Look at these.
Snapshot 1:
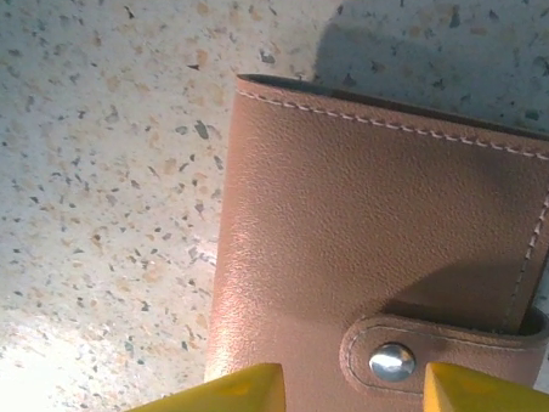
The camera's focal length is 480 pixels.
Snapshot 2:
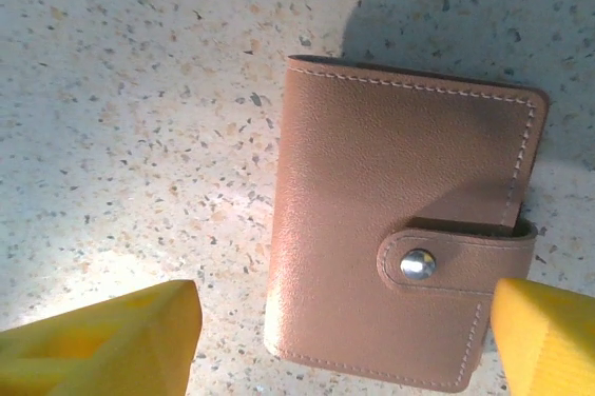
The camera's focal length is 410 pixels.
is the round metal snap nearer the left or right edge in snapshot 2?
right

